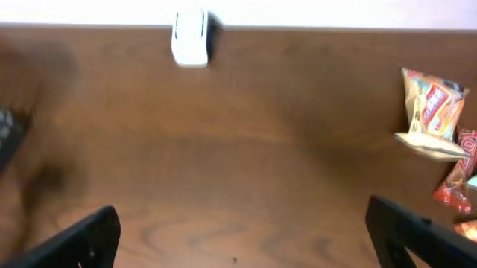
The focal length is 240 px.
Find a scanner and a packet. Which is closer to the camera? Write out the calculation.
Scanner: at (189, 37), depth ≈ 58.4 cm
Packet: at (431, 112), depth ≈ 45.7 cm
Comparison: 45.7 < 58.4
Closer: packet
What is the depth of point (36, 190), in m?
0.528
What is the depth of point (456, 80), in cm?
53.8
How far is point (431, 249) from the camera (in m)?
0.064
